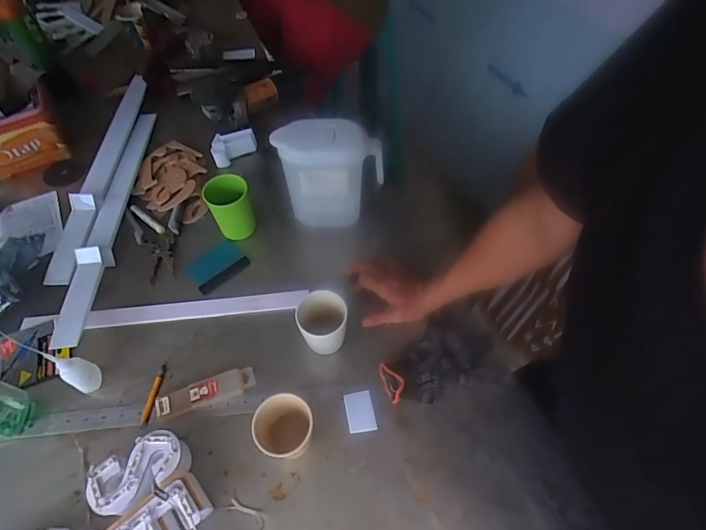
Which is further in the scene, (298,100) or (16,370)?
(298,100)

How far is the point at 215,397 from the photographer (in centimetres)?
58.9

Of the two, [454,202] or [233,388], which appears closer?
[233,388]

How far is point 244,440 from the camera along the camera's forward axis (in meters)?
0.563

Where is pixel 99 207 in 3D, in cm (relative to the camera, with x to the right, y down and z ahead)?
(-50.0, -11.3, 78.7)

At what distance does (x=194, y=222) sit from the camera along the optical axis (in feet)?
2.597

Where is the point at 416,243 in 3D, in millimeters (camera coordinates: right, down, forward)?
(276, -93, 1740)

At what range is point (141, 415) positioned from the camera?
0.592 m

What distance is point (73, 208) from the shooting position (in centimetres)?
77.4

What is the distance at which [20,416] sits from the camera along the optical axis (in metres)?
0.557

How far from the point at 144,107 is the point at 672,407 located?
4.092 ft

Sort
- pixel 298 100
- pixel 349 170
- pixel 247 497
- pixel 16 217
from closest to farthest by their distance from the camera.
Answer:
pixel 247 497 < pixel 349 170 < pixel 16 217 < pixel 298 100

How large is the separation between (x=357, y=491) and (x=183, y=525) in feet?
0.703

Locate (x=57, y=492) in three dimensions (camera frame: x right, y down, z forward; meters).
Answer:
(-0.393, 0.302, 0.531)

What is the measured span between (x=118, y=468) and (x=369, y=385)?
346mm

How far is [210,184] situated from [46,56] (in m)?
0.736

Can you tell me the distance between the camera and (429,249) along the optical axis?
181.6cm

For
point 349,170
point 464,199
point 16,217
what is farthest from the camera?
point 464,199

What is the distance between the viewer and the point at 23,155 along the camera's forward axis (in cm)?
88.0

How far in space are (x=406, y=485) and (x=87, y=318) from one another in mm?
570

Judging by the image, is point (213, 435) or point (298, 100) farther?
point (298, 100)

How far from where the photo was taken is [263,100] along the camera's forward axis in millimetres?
981

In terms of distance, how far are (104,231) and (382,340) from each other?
580 mm
